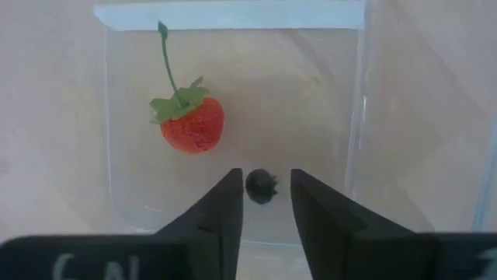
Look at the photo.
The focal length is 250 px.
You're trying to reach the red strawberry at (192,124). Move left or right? left
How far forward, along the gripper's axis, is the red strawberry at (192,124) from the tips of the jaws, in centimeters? 0.9
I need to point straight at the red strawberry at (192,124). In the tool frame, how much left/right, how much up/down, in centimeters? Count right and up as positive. -3.4, 2.3
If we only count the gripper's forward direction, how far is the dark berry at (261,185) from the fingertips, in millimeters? 11
